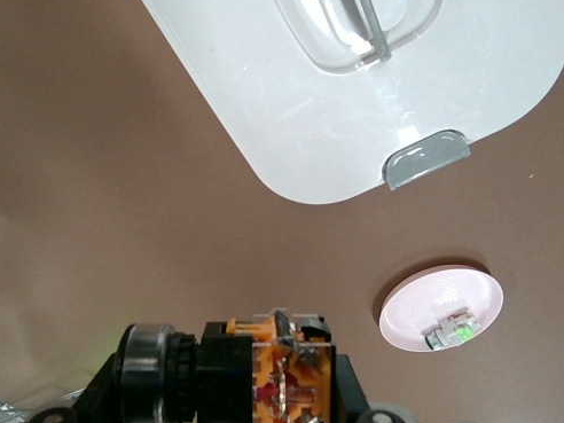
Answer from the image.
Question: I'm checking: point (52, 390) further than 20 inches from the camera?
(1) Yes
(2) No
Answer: 1

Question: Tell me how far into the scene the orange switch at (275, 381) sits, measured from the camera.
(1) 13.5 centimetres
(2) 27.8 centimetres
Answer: 1

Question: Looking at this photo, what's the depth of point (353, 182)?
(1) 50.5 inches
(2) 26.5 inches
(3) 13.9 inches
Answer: 3

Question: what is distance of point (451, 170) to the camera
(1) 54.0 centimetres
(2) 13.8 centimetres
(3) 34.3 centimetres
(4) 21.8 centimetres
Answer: 1

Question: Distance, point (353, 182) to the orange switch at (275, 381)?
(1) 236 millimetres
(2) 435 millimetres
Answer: 1

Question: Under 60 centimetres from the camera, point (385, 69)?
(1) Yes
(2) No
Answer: 1

